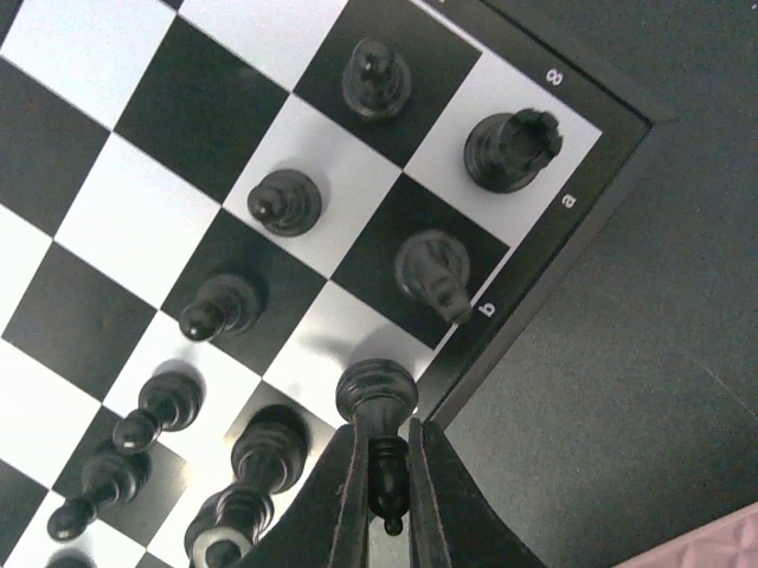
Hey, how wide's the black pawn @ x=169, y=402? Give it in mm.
about 12 millimeters
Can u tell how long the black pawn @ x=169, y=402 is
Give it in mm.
about 23 millimeters
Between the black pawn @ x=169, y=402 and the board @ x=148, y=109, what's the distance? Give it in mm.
about 71 millimeters
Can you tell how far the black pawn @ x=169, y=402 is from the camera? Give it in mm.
about 112 millimeters
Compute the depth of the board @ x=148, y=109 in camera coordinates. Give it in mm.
about 109 millimeters
